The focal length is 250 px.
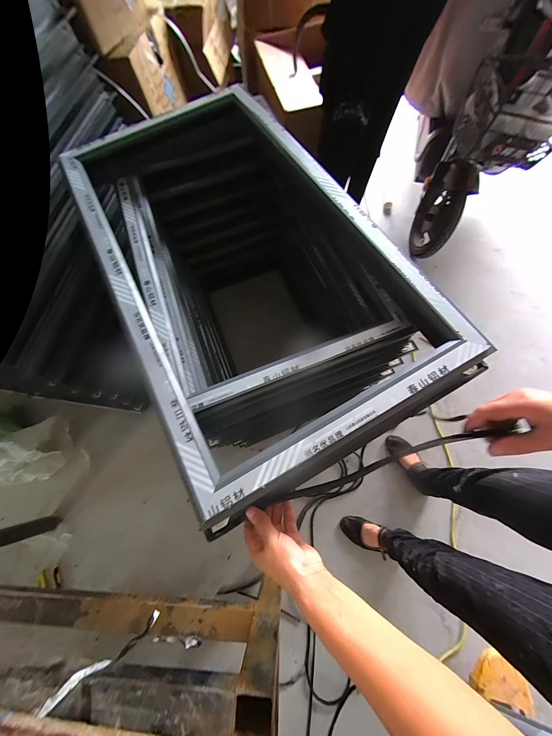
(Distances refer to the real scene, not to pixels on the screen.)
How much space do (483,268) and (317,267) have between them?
51.35 inches

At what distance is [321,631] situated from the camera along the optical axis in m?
0.272

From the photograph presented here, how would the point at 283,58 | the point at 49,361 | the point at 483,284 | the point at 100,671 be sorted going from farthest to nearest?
1. the point at 483,284
2. the point at 283,58
3. the point at 49,361
4. the point at 100,671

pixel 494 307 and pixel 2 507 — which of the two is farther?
pixel 494 307

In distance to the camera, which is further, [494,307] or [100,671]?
[494,307]

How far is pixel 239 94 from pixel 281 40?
3.504 ft

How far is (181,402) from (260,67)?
161.2 centimetres

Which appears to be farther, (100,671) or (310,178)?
(310,178)

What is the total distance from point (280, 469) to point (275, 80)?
1880 millimetres

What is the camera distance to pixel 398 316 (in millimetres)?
491

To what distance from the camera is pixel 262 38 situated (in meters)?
1.258

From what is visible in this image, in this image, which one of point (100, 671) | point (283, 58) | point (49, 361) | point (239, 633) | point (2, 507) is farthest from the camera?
point (283, 58)

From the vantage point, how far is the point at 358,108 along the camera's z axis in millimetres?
892

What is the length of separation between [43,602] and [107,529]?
628 millimetres

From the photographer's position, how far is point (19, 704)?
1.040 feet

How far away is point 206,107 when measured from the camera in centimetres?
66.7

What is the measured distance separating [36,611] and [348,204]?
991mm

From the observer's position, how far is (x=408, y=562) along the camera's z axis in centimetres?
71.9

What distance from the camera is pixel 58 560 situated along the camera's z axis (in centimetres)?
98.1

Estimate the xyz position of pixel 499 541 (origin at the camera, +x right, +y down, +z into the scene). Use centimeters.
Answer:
(80.2, 62.4, 89.9)

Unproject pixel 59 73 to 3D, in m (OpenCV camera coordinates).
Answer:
(-0.577, -0.785, 0.666)

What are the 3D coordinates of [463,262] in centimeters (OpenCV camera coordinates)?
(106.8, -60.2, 142.3)

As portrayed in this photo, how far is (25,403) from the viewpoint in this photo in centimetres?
110.6
